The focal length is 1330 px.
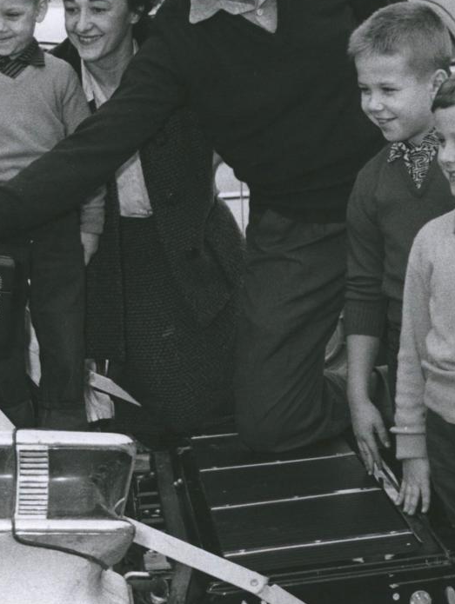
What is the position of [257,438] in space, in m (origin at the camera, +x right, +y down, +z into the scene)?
(0.08, 0.37, 3.57)

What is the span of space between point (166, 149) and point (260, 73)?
14.3 inches

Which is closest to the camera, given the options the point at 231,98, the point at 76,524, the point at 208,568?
the point at 76,524

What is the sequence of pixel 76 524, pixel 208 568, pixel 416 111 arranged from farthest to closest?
pixel 416 111
pixel 208 568
pixel 76 524

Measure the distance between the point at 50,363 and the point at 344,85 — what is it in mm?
1138

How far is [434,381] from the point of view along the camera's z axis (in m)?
2.84

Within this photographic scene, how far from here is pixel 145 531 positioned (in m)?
2.34

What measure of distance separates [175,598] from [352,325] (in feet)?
2.65

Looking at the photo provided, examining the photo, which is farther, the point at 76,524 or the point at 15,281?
the point at 15,281

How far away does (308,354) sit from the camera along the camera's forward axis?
11.9 feet

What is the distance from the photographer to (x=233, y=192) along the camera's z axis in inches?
210

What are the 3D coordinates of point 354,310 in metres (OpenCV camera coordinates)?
(0.30, 0.02, 3.17)

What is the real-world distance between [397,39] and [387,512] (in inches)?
42.2

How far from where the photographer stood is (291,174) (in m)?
3.59

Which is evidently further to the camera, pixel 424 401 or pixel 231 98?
pixel 231 98

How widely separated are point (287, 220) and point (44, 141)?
2.32ft

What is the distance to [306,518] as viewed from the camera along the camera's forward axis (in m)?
3.04

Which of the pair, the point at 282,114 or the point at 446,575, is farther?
the point at 282,114

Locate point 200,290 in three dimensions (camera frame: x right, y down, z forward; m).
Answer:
(-0.08, -0.03, 3.78)

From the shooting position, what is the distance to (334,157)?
3578mm

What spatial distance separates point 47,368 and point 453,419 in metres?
1.41

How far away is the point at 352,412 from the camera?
3.15 meters

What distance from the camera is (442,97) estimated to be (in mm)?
2676
